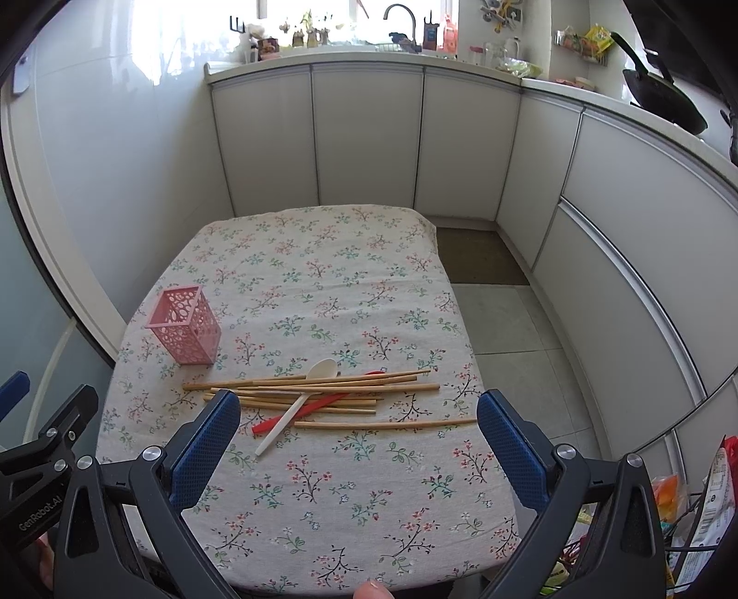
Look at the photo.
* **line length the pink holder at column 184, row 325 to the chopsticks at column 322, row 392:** 201 mm
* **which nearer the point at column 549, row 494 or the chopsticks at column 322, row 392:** the point at column 549, row 494
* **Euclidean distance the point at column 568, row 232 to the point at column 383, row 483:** 853 mm
